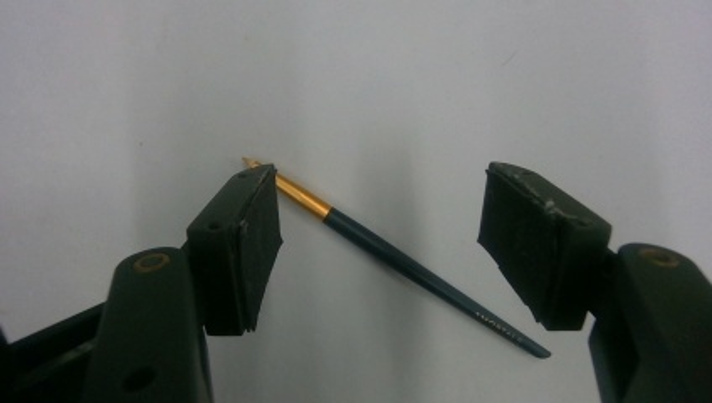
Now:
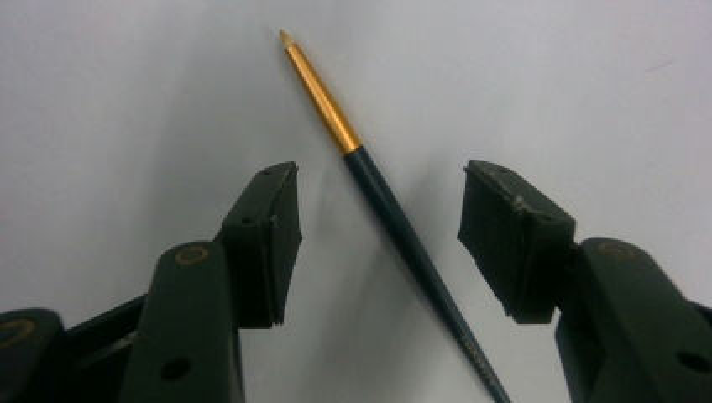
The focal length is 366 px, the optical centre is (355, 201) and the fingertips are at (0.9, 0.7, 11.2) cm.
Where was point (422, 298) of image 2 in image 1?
[428, 296]
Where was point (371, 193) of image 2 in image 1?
[354, 237]
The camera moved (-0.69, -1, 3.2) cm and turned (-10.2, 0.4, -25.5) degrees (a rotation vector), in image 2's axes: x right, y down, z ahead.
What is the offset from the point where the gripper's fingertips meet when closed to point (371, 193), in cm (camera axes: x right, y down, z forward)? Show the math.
In image 1: (354, 237)
Lens distortion: small
Without the rotation = (354, 237) rotated by (10.2, -0.4, 25.5) degrees = (350, 169)
Parallax in y = 169 - 193 = -24 px
Pixels from centre = 169 - 201 = -32 px
Depth = (focal length · move down - pixels from centre · move ahead) / parallax = (366 · (-1) - (-32) · 3.2) / (-24) = (-366 - (-102.4)) / (-24) = -263.6 / (-24) = 11.0 cm
Right of the camera = (x - centre x) · depth / focal length = (371 - 355) · 11.0 / 366 = 0.5 cm
Down from the camera = (y - centre y) · depth / focal length = (193 - 201) · 11.0 / 366 = -0.2 cm
Offset = (right, down, depth) - fingertips = (0.5, -0.2, 11.0) - (0.9, 0.7, 11.2) = (-0.4, -0.9, -0.2) cm
Would the fingertips close on that exact spot? yes
